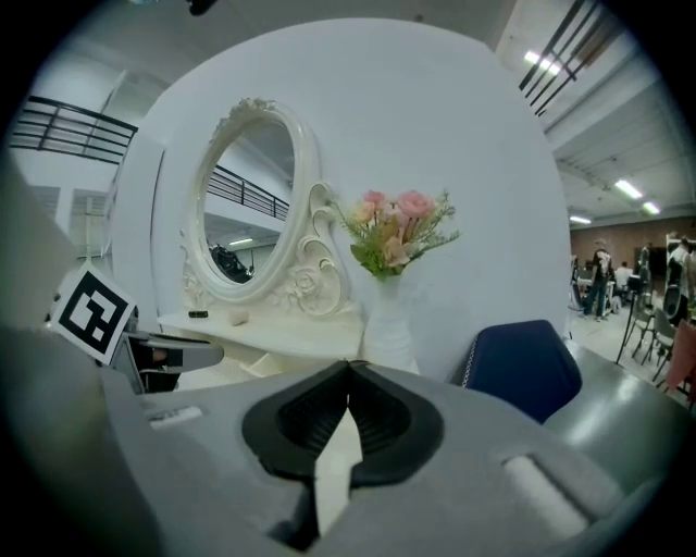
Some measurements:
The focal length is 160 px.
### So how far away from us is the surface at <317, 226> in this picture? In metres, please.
About 0.365 metres from the camera.

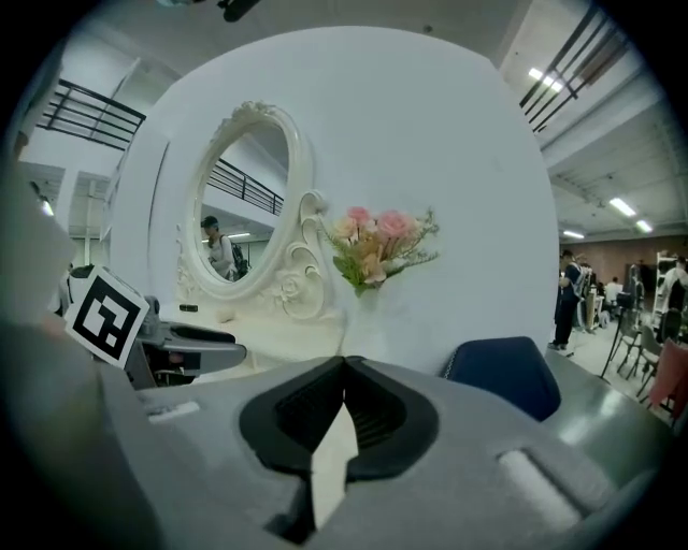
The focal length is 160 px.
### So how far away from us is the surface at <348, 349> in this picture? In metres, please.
About 0.289 metres from the camera.

